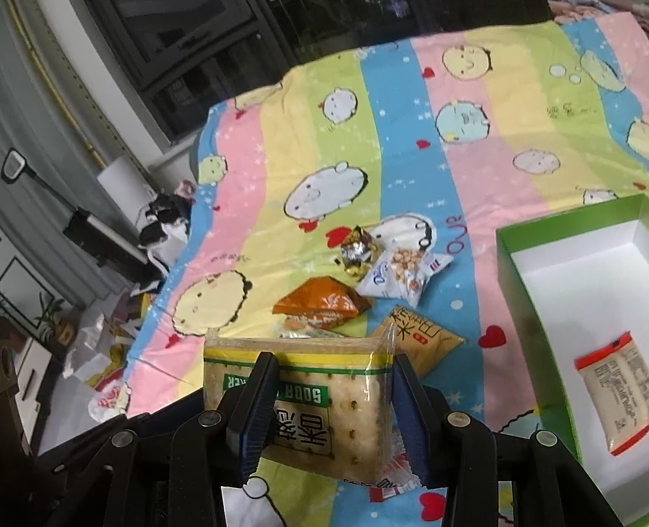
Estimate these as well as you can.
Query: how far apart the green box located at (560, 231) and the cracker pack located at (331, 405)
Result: roughly 276 millimeters
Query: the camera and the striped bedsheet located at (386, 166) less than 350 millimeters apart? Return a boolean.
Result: false
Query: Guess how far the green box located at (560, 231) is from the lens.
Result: roughly 235 millimeters
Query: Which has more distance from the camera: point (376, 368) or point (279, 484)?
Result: point (279, 484)
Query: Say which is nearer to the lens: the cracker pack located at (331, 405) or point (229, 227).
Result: the cracker pack located at (331, 405)
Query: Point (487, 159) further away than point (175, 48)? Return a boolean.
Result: false
